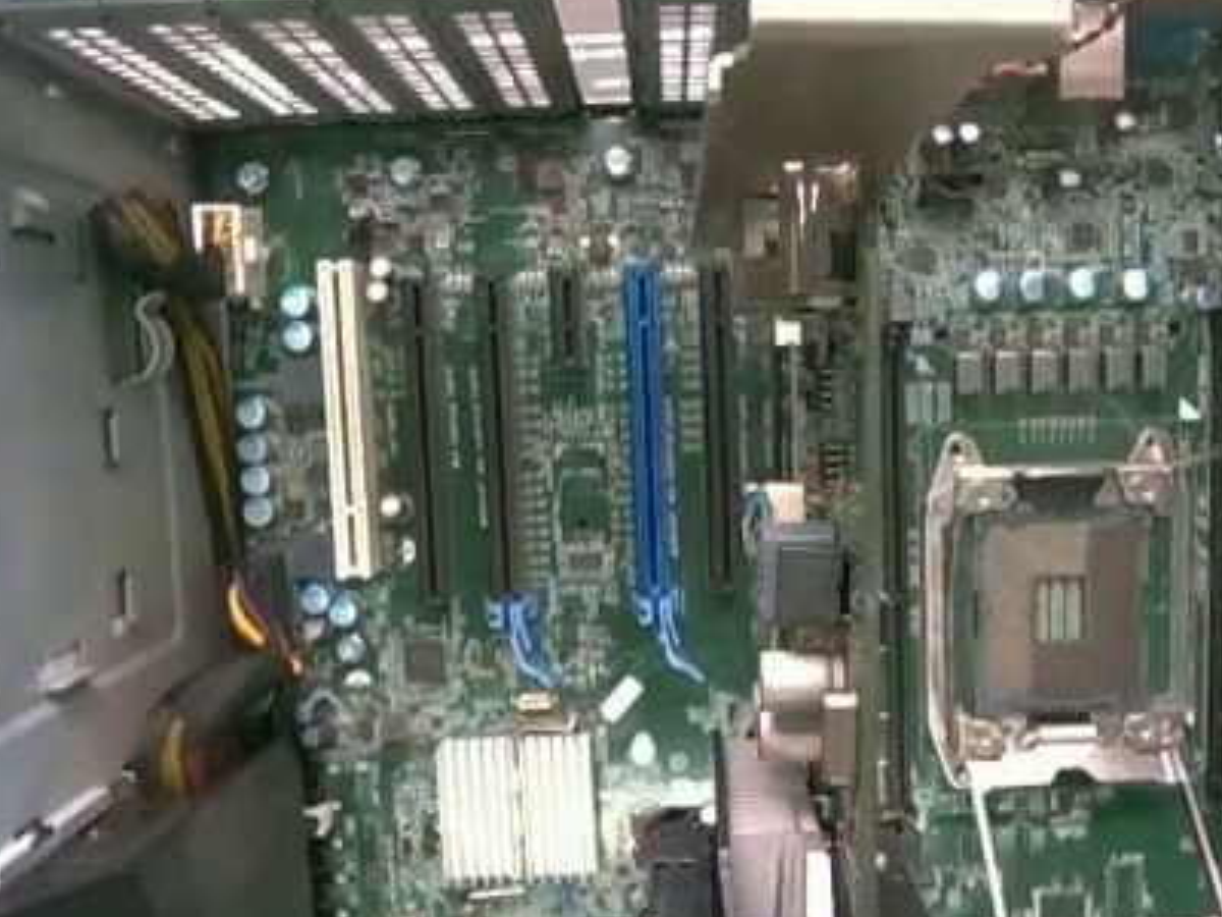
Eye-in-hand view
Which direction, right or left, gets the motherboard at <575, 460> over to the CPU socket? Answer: right
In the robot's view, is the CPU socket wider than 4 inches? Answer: Nope.
